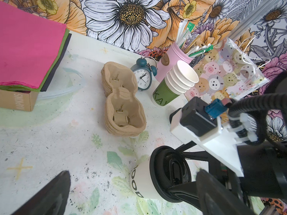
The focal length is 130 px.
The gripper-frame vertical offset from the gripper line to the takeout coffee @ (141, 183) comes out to 15.7 cm down.
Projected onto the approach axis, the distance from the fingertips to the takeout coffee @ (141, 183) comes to 10.2 cm.
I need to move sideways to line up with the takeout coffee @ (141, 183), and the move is 1.5 cm right.
